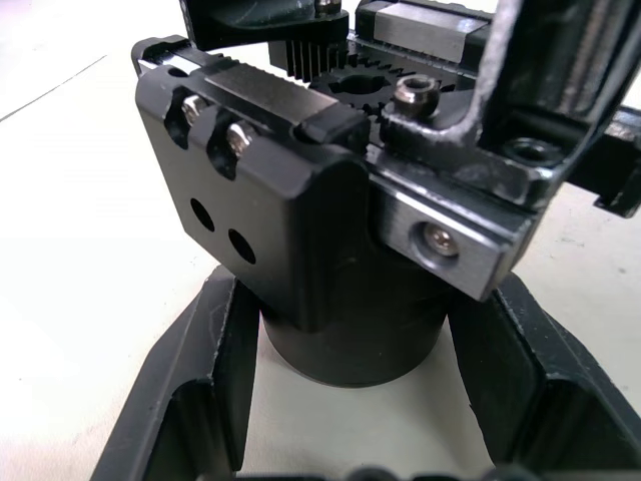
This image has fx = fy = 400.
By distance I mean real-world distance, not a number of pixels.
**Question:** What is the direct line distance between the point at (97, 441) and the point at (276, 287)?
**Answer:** 0.058 meters

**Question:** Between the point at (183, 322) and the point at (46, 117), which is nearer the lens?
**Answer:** The point at (183, 322)

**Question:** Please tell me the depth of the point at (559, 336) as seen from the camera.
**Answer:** 0.061 meters

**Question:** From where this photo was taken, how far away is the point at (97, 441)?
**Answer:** 0.081 meters

